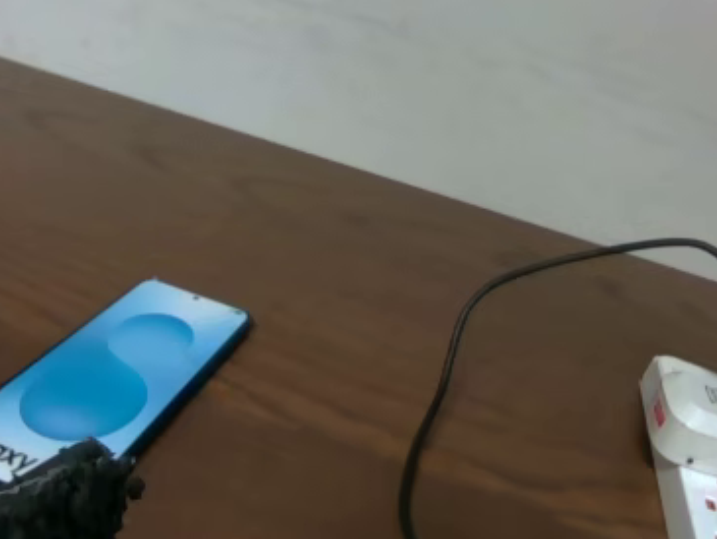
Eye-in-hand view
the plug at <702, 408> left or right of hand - right
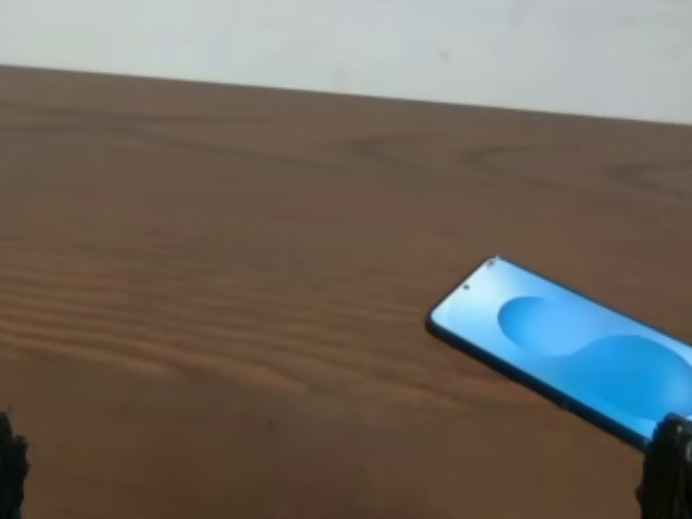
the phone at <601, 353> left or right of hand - right
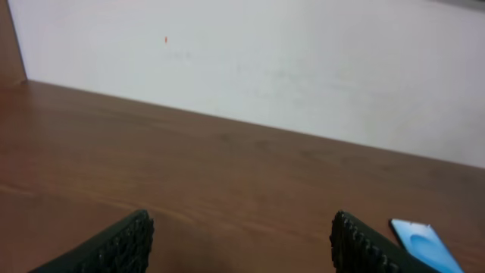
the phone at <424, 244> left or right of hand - right
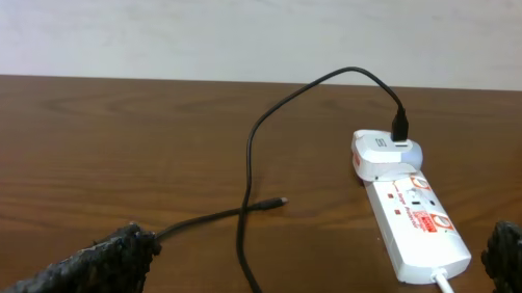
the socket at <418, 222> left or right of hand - right
